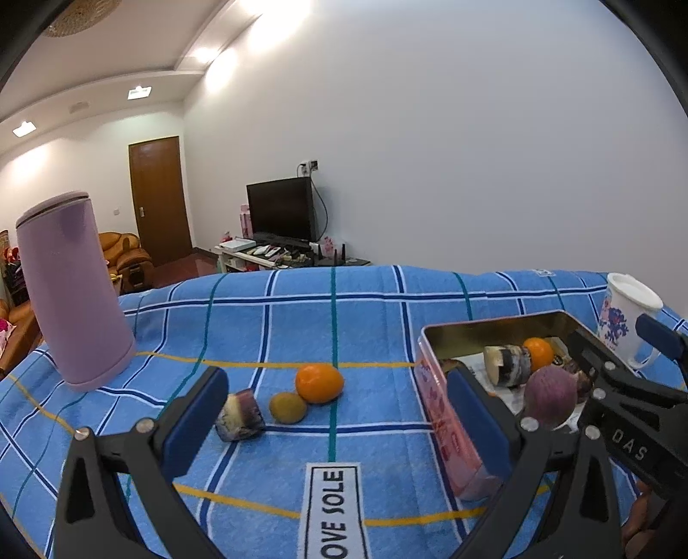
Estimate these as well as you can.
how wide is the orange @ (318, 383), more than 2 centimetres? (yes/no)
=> yes
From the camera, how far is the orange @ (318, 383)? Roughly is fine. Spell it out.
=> twenty-one centimetres
